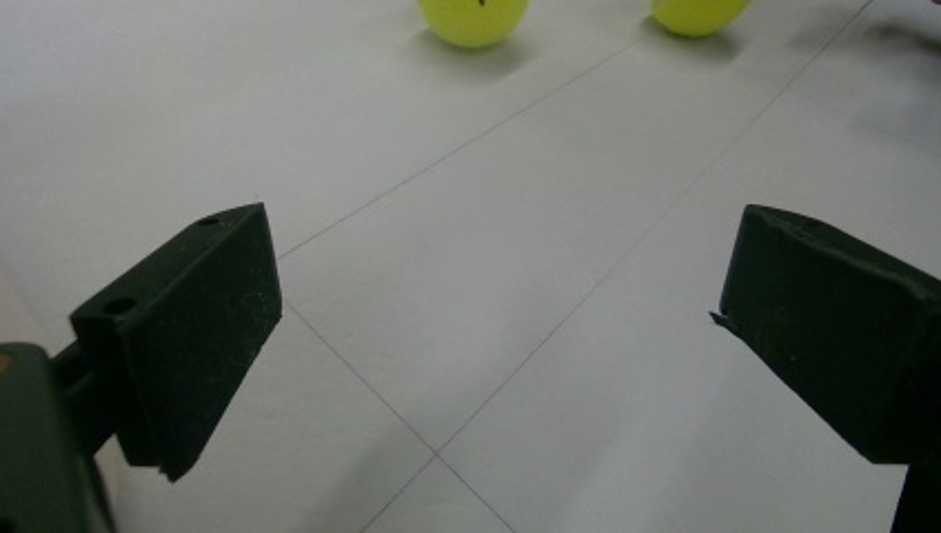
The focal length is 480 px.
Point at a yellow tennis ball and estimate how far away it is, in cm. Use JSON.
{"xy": [471, 23], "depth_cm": 25.9}
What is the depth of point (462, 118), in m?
0.24
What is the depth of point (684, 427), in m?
0.15
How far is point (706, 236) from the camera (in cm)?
20.5
